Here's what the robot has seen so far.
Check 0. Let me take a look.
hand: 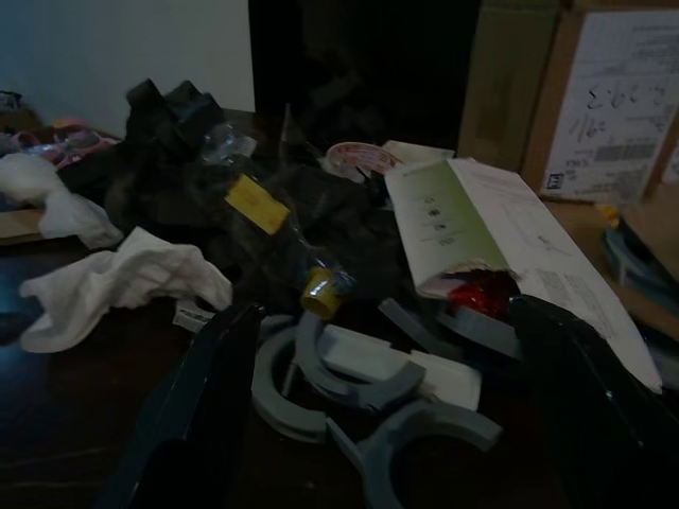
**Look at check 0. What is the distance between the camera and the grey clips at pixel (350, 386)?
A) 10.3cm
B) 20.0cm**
B

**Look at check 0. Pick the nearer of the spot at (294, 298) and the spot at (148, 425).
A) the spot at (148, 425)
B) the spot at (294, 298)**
A

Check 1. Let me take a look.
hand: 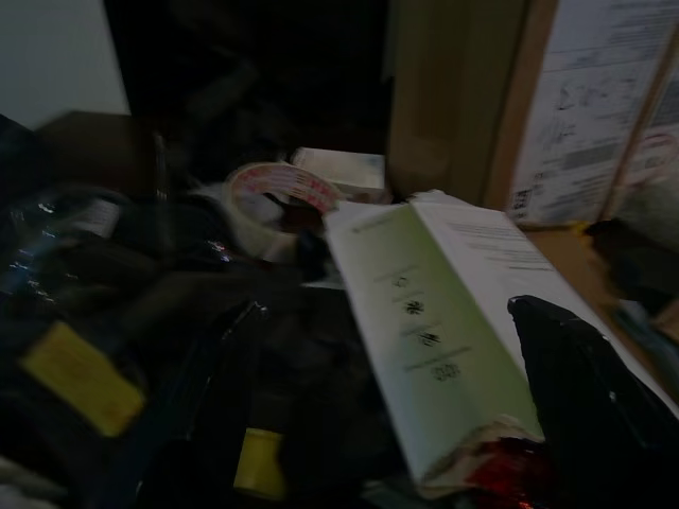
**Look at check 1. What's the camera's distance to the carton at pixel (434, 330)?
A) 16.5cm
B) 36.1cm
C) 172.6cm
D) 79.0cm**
A

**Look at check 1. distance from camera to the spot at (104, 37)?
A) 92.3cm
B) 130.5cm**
A

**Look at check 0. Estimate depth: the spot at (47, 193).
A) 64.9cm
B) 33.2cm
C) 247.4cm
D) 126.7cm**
B

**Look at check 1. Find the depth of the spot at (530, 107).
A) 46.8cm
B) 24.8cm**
B

